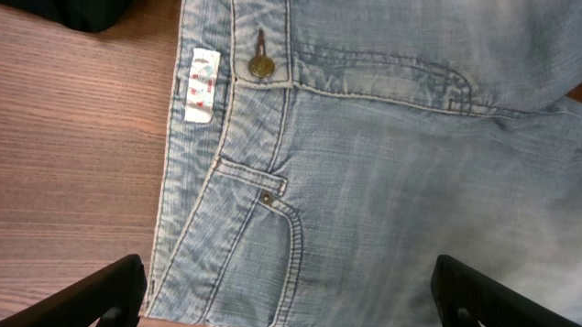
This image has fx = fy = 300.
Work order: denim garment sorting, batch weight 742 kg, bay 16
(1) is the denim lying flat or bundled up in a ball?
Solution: It's spread out mostly flat, with some loose folds toward the upper right.
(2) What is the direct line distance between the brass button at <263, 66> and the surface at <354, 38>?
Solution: approx. 7.2 cm
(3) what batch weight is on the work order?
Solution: 742 kg
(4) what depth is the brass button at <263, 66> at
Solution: approx. 21.2 cm
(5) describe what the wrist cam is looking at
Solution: A faded light blue denim garment is spread over a brown wood-grain surface, with its seams, pocket and a metal button showing. Two black gripper fingers poke in at the bottom corners, and something black sits at the top left edge.
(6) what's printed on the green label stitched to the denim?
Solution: The label is white rather than green, and it has small red markings on it.
